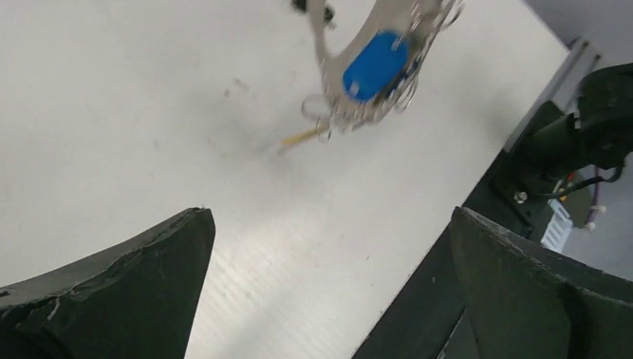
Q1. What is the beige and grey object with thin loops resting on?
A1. It is on the white table.

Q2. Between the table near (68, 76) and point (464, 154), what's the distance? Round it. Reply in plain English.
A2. Estimated: 38 cm.

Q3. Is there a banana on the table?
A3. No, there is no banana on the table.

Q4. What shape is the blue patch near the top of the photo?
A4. It is roughly oval, with soft, rounded edges.

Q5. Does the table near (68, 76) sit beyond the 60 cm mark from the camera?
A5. Nope

